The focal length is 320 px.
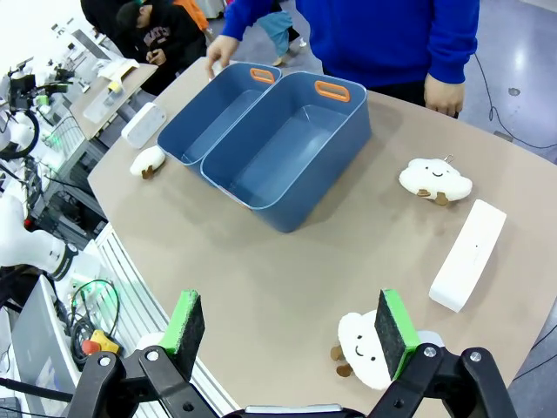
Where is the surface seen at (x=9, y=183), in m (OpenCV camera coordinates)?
(-2.070, -0.244, 1.770)

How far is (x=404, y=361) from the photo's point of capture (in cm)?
9.6

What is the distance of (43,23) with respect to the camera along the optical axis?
243.7 centimetres

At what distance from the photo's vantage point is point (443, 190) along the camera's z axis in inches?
15.81

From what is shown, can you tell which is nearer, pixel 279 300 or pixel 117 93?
pixel 279 300

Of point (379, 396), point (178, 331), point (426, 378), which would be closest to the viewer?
point (426, 378)

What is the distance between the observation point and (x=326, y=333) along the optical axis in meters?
0.412

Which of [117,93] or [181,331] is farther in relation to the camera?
[117,93]

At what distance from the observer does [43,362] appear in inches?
29.32

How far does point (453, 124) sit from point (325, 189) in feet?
0.864

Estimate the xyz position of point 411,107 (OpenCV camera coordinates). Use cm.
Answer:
(25.1, -20.5, 54.2)

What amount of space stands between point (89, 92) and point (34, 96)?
177.5cm

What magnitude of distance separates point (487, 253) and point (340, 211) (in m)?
0.244

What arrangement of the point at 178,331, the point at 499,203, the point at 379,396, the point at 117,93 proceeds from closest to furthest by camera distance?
the point at 178,331, the point at 379,396, the point at 499,203, the point at 117,93

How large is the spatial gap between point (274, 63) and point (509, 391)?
2661 mm

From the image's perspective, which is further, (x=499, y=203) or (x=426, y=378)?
(x=499, y=203)

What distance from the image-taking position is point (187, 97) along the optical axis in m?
0.902

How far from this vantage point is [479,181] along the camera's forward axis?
42.1 centimetres

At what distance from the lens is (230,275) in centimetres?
52.4

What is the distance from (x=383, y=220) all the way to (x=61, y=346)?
3.112ft

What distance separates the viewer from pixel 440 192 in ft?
1.326

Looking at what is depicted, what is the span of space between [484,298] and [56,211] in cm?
231.4

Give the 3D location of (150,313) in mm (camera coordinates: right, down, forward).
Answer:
(-333, 253, 746)
